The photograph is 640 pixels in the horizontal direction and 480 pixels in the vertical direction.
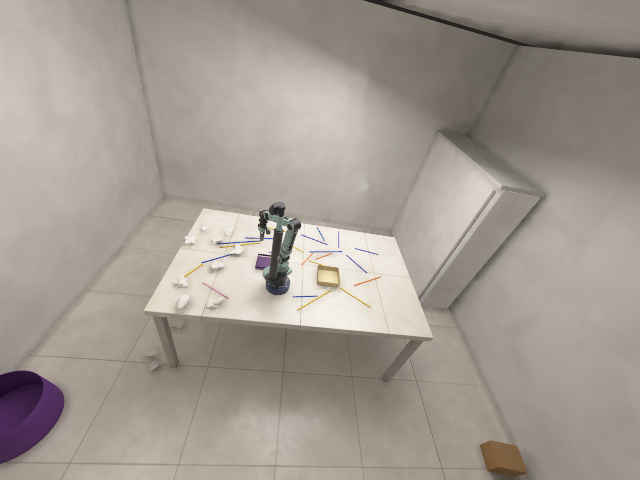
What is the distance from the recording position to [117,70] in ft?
7.85

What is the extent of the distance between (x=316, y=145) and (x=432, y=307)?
2.39 meters

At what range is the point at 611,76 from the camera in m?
1.81

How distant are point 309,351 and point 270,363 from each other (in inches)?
14.11

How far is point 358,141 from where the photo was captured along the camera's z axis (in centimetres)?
321.9

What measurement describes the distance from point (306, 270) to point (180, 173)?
246.8 cm

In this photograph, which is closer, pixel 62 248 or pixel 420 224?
pixel 62 248

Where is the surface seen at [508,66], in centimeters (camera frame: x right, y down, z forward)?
(196.9, -181.3, 274.1)

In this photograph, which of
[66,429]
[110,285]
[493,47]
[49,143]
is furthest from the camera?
[493,47]

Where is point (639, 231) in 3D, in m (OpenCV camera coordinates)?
(1.894, -0.050, 1.555)

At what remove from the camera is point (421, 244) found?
3.21 meters

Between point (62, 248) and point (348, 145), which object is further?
point (348, 145)

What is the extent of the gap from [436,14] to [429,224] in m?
2.06

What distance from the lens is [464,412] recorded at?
2.23 m

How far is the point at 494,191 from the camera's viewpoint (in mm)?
2176

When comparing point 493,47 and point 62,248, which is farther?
point 493,47

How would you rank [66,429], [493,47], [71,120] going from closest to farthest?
[66,429] < [71,120] < [493,47]

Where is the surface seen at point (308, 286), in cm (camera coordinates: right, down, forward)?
(-8.4, 34.1, 192.1)

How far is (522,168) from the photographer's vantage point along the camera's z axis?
7.878 feet

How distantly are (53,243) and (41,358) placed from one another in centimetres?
83.8

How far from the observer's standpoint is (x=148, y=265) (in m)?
2.72

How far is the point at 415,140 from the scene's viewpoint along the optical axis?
322.8 cm

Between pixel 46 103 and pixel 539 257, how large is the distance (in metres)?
3.79
